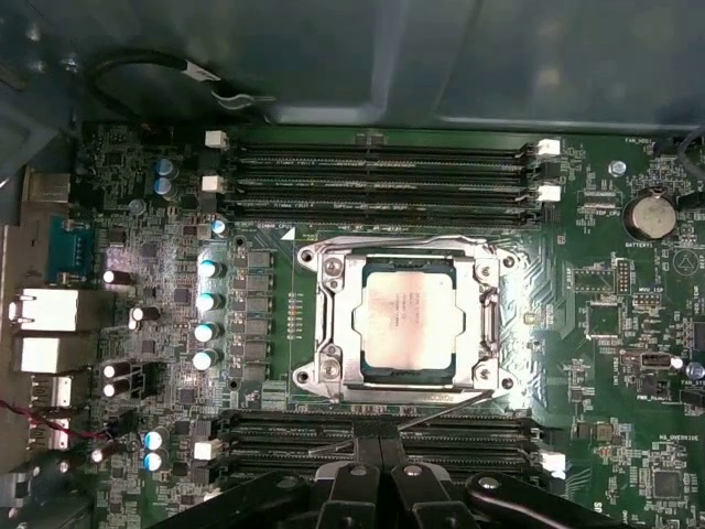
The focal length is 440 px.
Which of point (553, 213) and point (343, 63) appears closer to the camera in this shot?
point (343, 63)

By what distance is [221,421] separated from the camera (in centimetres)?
18.7

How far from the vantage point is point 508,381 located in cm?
20.0

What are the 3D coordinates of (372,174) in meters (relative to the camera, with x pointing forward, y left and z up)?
(0.203, -0.010, 0.044)

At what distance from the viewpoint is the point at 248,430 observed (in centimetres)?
19.7

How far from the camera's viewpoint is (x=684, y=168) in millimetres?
208

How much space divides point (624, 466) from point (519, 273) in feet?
0.329

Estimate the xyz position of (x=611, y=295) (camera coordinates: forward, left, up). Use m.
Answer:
(0.203, -0.123, -0.013)

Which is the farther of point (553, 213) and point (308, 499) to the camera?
point (553, 213)

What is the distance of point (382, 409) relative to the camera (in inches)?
7.84

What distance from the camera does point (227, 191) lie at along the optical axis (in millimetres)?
196

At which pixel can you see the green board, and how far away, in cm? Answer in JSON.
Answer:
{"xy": [617, 330], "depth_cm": 20.2}

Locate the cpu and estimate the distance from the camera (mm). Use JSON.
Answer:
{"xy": [410, 320], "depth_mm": 195}

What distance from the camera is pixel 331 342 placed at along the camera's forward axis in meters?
0.199

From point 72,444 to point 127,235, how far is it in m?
0.095

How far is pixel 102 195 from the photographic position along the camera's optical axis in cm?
20.7

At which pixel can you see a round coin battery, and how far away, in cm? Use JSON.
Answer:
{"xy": [651, 216], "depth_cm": 20.0}

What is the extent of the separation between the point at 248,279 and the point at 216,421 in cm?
6.2

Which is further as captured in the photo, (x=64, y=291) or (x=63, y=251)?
(x=63, y=251)

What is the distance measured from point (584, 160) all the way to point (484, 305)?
86 millimetres
